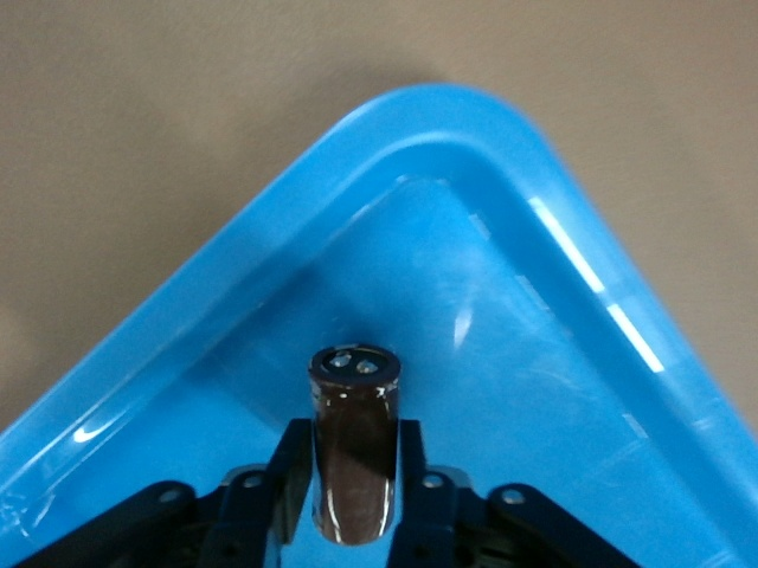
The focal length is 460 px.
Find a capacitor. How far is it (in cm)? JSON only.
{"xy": [352, 456], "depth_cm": 13.6}
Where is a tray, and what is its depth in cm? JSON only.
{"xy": [498, 154], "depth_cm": 11.4}
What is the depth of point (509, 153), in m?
0.113
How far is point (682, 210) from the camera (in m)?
0.150
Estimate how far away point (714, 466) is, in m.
0.147
